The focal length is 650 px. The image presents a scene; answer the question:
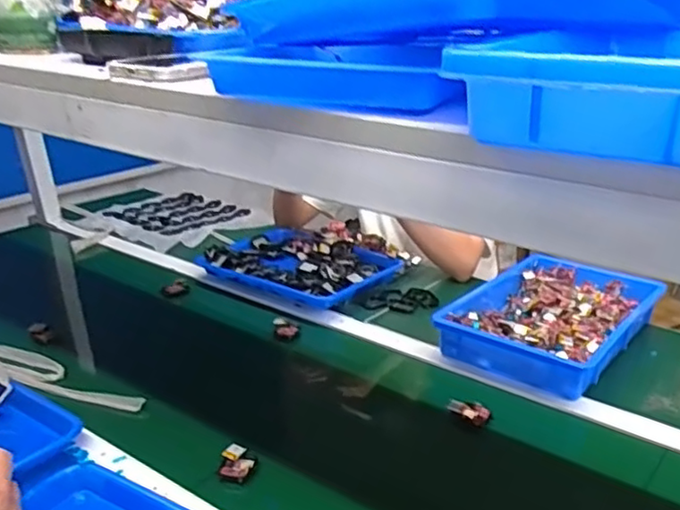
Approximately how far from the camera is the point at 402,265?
47.01 inches

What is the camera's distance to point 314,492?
72.1 centimetres

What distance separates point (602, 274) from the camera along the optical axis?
42.88 inches

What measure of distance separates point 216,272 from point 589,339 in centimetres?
64.6

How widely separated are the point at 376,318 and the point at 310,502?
1.305 feet

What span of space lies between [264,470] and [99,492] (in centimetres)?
17.0

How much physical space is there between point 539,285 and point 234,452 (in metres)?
0.58

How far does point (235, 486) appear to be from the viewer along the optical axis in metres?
0.69

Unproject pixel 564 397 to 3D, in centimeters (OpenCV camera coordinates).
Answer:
(29.7, 18.8, 81.0)

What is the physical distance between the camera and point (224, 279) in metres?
1.17

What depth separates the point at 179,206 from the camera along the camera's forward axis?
158.7cm

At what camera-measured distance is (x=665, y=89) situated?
0.27m

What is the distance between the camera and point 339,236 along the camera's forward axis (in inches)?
49.80

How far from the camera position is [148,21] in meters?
0.68

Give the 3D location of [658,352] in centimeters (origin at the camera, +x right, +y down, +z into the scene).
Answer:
(48.3, 14.7, 92.6)

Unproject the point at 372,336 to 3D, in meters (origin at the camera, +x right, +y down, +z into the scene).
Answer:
(0.055, 0.134, 1.026)

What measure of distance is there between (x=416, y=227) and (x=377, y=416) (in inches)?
18.42
